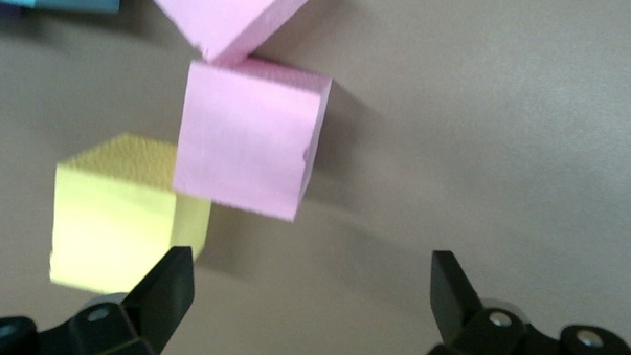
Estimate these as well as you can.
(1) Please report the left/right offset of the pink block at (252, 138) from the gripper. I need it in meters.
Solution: left by 0.03
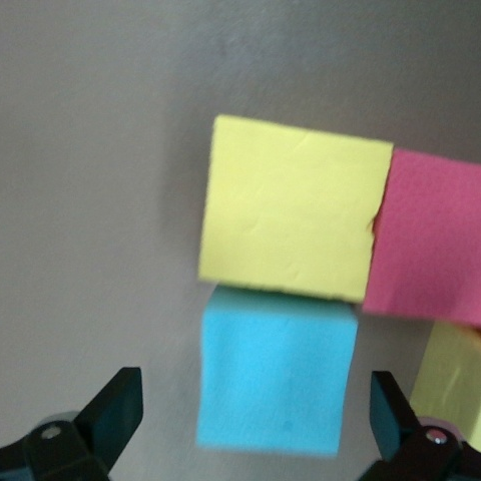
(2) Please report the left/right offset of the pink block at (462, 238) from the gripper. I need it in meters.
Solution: right by 0.08
